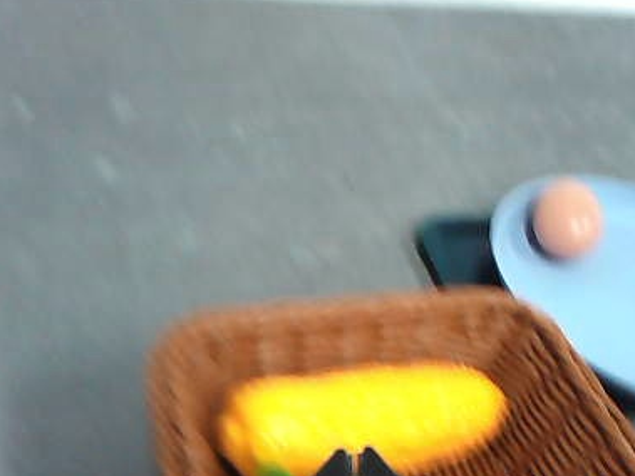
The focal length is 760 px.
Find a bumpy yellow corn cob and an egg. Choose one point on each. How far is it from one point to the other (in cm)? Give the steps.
Bumpy yellow corn cob: pixel (423, 414), depth ≈ 33.0 cm
Egg: pixel (568, 217), depth ≈ 49.3 cm
Offset across the image ≈ 14.6 cm
Depth offset = 49.3 - 33.0 = 16.3 cm
Distance = √(offset across the image² + depth offset²) = √(14.6² + 16.3²) = 21.9 cm
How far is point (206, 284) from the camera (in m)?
0.440
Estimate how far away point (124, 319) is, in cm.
40.9
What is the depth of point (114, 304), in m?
0.415
